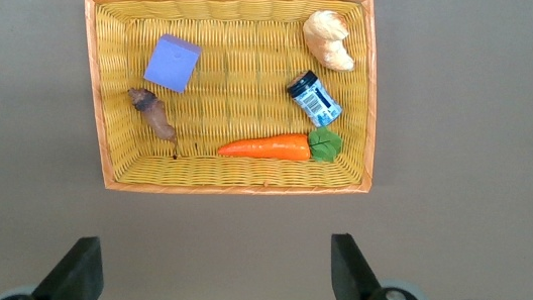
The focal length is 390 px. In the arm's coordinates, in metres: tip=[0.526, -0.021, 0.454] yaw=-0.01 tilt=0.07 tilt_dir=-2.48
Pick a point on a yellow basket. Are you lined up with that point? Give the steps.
Yellow basket: at (235, 99)
Spot straight below the gripper: (249, 91)
Error right in the picture ≈ -0.021 m
Error up in the picture ≈ -0.013 m
Picture right, in the arm's axes = (cos(yaw), sin(yaw)) = (cos(-0.01), sin(-0.01)) = (1.000, -0.010)
Picture up, in the arm's axes = (-sin(yaw), cos(yaw)) = (0.010, 1.000)
Move = error right × picture right + error up × picture up = -0.021 × (1.000, -0.010) + (-0.013) × (0.010, 1.000) = (-0.021, -0.013) m
Target = tip + move = (0.526, -0.021) + (-0.021, -0.013) = (0.505, -0.034) m
Distance to move = √((-0.021)² + (-0.013)²) = 0.025 m
Lined up (within 0.02 m)? 0.025 ≥ 0.02, so no
